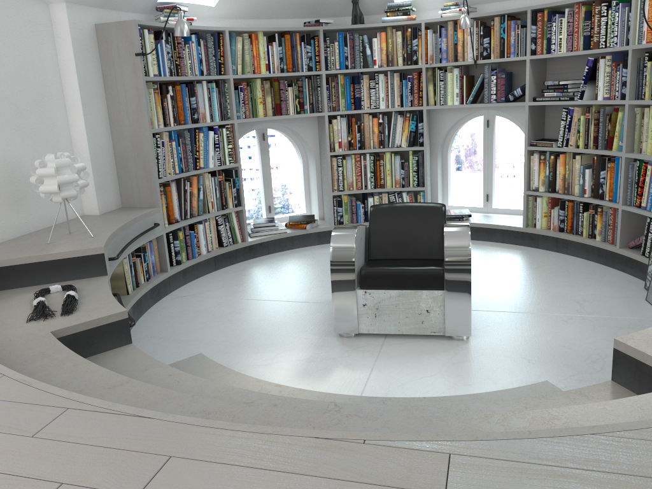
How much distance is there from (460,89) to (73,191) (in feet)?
11.4

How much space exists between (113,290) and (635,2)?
13.6 feet

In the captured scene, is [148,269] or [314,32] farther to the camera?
[314,32]

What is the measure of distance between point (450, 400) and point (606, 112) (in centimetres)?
301

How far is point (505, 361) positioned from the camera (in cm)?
305

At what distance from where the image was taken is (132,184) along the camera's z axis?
4339 millimetres

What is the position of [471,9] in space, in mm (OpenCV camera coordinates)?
(1294, -1942, 5019)

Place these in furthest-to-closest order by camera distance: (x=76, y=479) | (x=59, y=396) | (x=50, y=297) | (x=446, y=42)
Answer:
(x=446, y=42) > (x=50, y=297) > (x=59, y=396) > (x=76, y=479)

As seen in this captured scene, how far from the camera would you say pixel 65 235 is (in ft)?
11.7

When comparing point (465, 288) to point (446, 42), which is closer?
point (465, 288)

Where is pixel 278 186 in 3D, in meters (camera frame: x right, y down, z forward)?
(-2.07, -1.80, 24.58)

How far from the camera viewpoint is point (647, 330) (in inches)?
84.9

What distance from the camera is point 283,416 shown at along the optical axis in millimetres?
1735

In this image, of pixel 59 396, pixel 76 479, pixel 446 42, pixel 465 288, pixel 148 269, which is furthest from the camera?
pixel 446 42

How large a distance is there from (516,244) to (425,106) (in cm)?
153

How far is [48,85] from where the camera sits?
12.6 ft

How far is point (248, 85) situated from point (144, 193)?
57.6 inches

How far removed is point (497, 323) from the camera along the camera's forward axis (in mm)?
3545

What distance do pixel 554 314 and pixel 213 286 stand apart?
8.38 ft

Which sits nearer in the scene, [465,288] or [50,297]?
[50,297]

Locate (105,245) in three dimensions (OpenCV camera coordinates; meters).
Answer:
(-1.29, 0.10, 3.31)

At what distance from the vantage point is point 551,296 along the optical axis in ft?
12.9

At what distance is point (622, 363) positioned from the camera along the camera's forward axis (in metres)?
2.09
